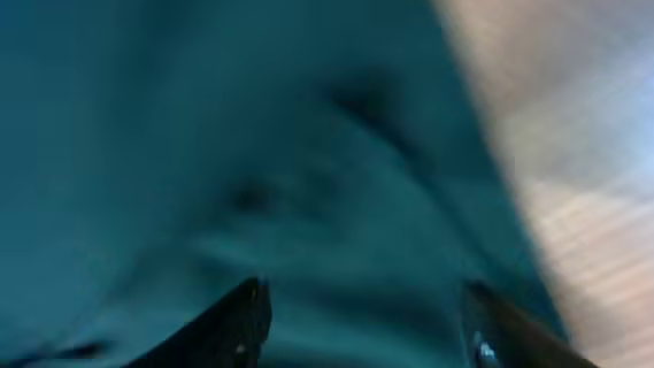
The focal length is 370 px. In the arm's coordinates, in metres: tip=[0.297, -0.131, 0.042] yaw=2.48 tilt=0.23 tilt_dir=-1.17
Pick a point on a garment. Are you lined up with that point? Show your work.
Garment: pixel (241, 139)
Going straight down, the gripper lands at: (391, 212)
Error right in the image ≈ -0.060 m
Error up in the image ≈ 0.025 m
Image right, in the arm's axes = (cos(yaw), sin(yaw)) = (cos(2.48), sin(2.48)) = (-0.789, 0.614)
Image up, in the arm's axes = (-sin(yaw), cos(yaw)) = (-0.614, -0.789)
Move = error right × image right + error up × image up = -0.060 × (-0.789, 0.614) + 0.025 × (-0.614, -0.789) = (0.032, -0.057) m
Goal = tip + move = (0.297, -0.131) + (0.032, -0.057) = (0.329, -0.188) m
Distance to move = √(0.032² + (-0.057)²) = 0.065 m
Lined up (within 0.02 m)? 0.065 ≥ 0.02, so no
